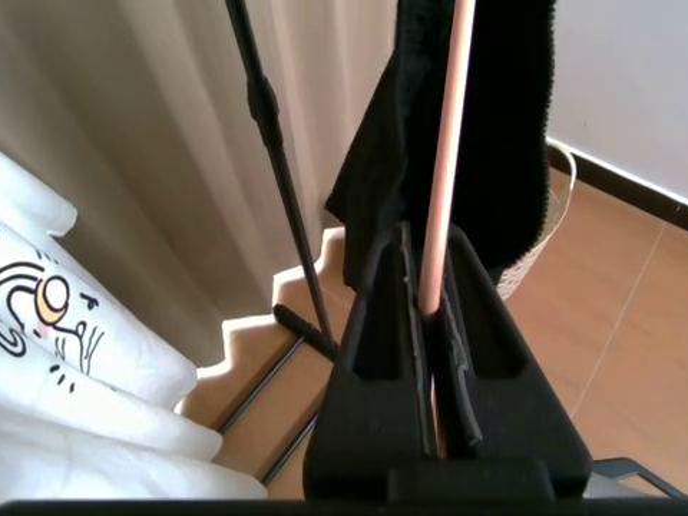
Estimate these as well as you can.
Can you estimate how far pixel [321, 357] is from pixel [684, 134]?
(a) 434.7 in (b) 93.3 in (c) 43.2 in (d) 201.3 in
(c)
Can you estimate how far pixel [687, 106] is from pixel [40, 323]?
(a) 171.6 in (b) 96.1 in (c) 30.2 in (d) 53.9 in
(d)
Can you estimate how far pixel [384, 29] is from pixel [320, 156]?
(a) 12.9 in (b) 6.4 in (c) 25.7 in (d) 51.2 in
(a)
depth of pixel [384, 29]
(a) 41.9 in (b) 73.7 in
(a)
Depth reading at pixel [40, 323]?
(a) 36.1 in (b) 20.6 in
(b)
What's the range from the camera to pixel [647, 29]?
(a) 17.1 in (b) 41.0 in (c) 26.4 in
(b)
Can you tell how far pixel [684, 134] is from the camera?
(a) 44.3 in (b) 18.3 in (c) 28.5 in (d) 11.8 in
(a)
